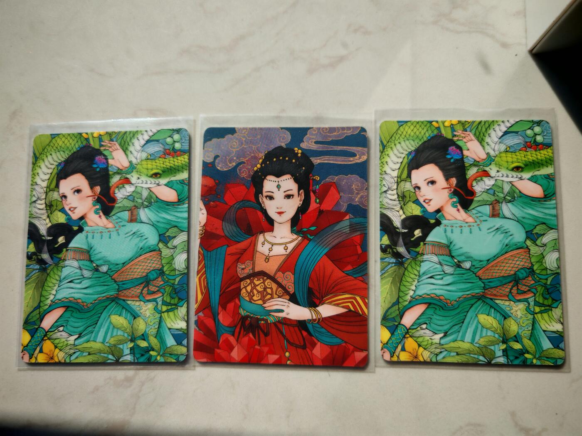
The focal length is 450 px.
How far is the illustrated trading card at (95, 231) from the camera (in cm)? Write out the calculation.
Endpoints: (105, 131), (105, 363)
Physical span ≈ 8.9 cm
Span in the image = 363 - 131 = 232 px
Depth = focal length * physical span / span in the image = 450 * 8.9 / 232 = 17.3 cm
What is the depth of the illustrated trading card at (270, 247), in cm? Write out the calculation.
Endpoints: (281, 128), (281, 364)
Physical span ≈ 8.8 cm
Span in the image = 364 - 128 = 236 px
Depth = focal length * physical span / span in the image = 450 * 8.8 / 236 = 16.8 cm
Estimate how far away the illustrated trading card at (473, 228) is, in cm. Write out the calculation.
Endpoints: (471, 121), (471, 363)
Physical span ≈ 8.8 cm
Span in the image = 363 - 121 = 242 px
Depth = focal length * physical span / span in the image = 450 * 8.8 / 242 = 16.4 cm
